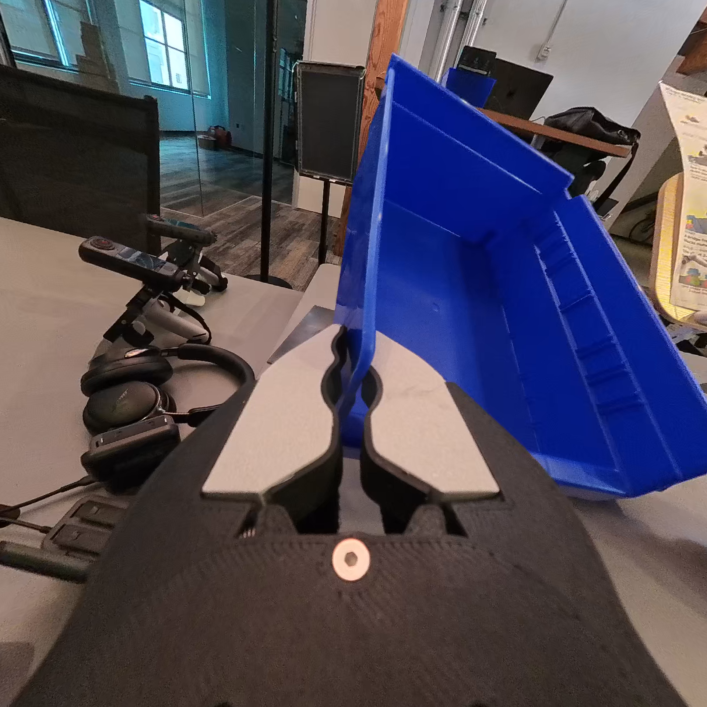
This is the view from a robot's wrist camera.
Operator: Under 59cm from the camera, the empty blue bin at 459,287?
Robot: Yes.
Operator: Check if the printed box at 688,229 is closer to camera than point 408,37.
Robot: Yes.
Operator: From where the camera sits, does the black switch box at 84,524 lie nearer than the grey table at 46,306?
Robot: Yes.
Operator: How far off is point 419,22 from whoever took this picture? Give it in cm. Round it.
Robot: Approx. 283cm.
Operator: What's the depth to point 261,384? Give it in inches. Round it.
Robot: Approx. 4in.
